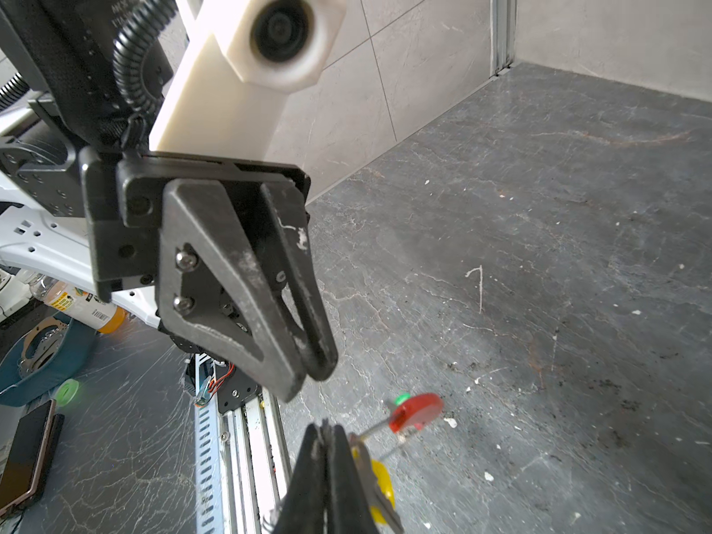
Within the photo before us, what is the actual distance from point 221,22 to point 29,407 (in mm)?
936

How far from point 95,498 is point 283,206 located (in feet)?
1.90

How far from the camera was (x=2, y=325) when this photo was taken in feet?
2.97

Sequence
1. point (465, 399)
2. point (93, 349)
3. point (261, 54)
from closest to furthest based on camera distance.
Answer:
point (261, 54) < point (465, 399) < point (93, 349)

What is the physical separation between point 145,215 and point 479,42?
0.82 metres

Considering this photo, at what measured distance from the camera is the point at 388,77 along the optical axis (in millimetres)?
660

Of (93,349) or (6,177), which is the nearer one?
(6,177)

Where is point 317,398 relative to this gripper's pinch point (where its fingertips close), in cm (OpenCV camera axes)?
(-4.2, 11.4, 30.0)

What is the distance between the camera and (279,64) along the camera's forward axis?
3.81 inches

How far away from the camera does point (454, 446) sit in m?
0.32

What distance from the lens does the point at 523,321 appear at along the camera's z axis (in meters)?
0.37

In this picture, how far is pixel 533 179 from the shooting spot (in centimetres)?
48.3

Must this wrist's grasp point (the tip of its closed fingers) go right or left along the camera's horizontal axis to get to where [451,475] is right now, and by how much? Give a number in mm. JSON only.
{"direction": "right", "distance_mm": 103}

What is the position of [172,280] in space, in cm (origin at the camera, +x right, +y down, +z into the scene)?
(-7.6, 0.5, 11.7)

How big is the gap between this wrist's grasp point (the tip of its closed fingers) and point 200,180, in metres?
0.10

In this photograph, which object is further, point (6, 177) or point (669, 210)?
point (669, 210)

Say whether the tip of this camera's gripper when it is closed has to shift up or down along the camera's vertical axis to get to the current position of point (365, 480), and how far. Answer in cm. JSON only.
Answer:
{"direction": "down", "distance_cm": 2.0}

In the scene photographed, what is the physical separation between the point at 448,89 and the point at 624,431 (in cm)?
69.0

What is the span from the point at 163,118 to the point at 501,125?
611 millimetres

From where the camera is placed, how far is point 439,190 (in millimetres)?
538

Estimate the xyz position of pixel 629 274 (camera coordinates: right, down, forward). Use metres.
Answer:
(0.297, 0.008, 0.361)

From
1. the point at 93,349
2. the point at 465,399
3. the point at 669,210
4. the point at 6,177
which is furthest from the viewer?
the point at 93,349

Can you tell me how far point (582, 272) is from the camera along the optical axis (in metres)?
0.38

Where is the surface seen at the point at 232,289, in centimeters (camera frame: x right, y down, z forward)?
(-4.4, 0.7, 10.3)

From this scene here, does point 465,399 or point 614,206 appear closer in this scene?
point 465,399

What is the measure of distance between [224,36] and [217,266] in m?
0.07

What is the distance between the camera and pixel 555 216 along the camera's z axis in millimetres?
433
